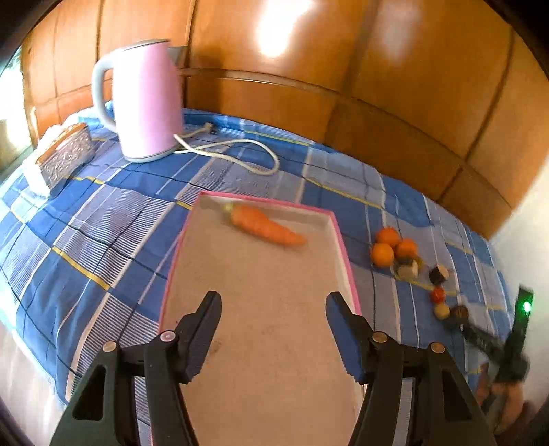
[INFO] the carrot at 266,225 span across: 3.0 centimeters.
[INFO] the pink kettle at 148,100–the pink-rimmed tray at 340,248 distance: 39.4 centimeters.
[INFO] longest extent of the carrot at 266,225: 11.3 centimeters.
